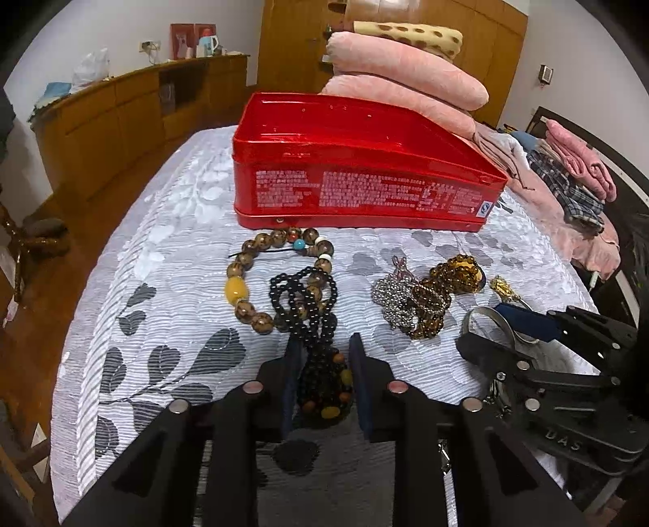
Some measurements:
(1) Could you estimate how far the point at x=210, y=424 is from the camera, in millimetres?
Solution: 63
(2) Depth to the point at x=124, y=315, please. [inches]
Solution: 4.6
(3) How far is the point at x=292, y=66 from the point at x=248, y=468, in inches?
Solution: 157.8
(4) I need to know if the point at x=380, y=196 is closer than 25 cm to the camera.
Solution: Yes
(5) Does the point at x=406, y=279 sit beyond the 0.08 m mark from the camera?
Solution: Yes
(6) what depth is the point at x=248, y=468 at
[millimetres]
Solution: 44
